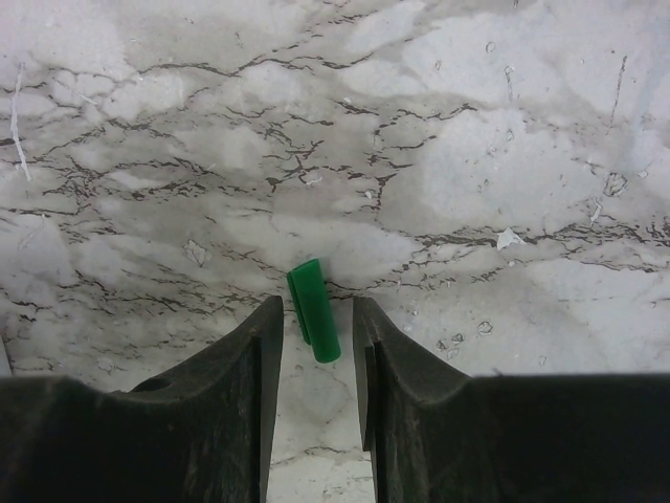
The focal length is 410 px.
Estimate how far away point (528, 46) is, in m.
0.142
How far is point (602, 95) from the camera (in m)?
0.145
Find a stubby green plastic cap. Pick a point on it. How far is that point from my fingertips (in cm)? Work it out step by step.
Where the fingertips would meet: at (318, 304), depth ≈ 14.9 cm
Stubby green plastic cap: at (306, 278), depth ≈ 15.8 cm
Ahead = object depth - fingertip depth = 15.8 - 14.9 = 0.9 cm
Right of the fingertips ≈ -0.5 cm
Down from the fingertips ≈ -0.9 cm
Distance = √(ahead² + right² + down²) = √(0.9² + (-0.5)² + (-0.9)²) = 1.4 cm
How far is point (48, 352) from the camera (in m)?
0.180
